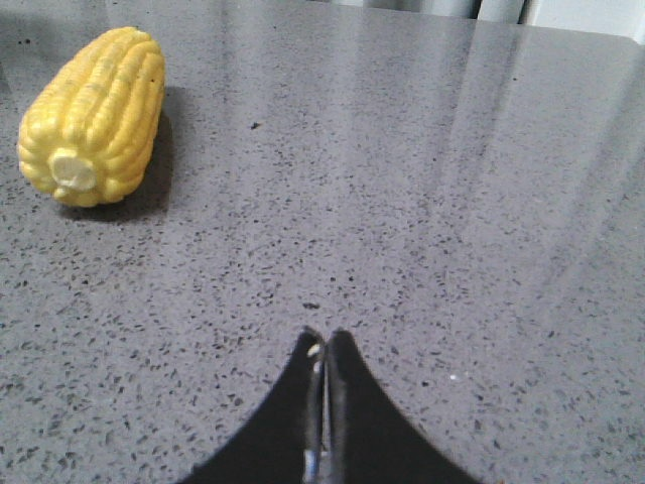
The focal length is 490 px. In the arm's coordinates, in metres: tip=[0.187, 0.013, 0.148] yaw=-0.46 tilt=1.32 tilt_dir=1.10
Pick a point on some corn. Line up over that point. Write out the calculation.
Corn: at (96, 116)
Where the gripper would land: (322, 459)
Gap right in the picture ~ -0.093 m
Gap up in the picture ~ 0.117 m
Picture right, in the arm's axes = (cos(yaw), sin(yaw)) = (cos(-0.46), sin(-0.46)) = (0.896, -0.444)
Picture up, in the arm's axes = (-sin(yaw), cos(yaw)) = (0.444, 0.896)
Move = gap right * picture right + gap up * picture up = -0.093 * (0.896, -0.444) + 0.117 * (0.444, 0.896) = (-0.031, 0.146) m
Target = tip + move = (0.187, 0.013) + (-0.031, 0.146) = (0.156, 0.159) m
Length of the move = sqrt((-0.031)**2 + 0.146**2) = 0.149 m
Lined up before moving (within 0.02 m)? 0.149 >= 0.02, so no
